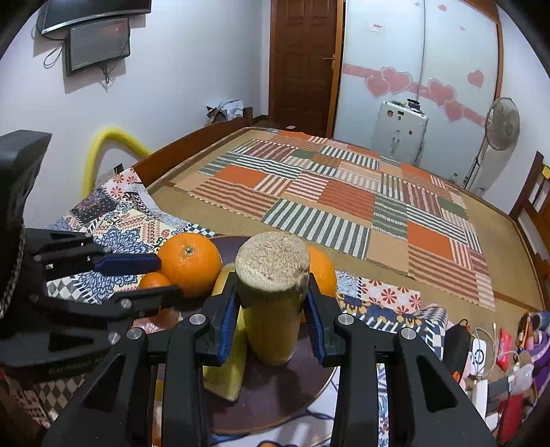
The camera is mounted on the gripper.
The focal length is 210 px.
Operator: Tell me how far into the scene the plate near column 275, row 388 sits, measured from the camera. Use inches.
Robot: 5.0
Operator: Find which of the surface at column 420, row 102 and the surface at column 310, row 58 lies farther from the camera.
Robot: surface at column 310, row 58
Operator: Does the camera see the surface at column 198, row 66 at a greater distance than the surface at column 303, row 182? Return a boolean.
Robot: true
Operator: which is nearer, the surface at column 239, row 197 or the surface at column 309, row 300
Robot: surface at column 309, row 300
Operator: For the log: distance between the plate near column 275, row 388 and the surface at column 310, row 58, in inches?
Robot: 104.9
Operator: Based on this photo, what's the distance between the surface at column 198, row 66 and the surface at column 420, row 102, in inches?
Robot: 72.9
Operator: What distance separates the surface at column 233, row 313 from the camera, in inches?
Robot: 3.5
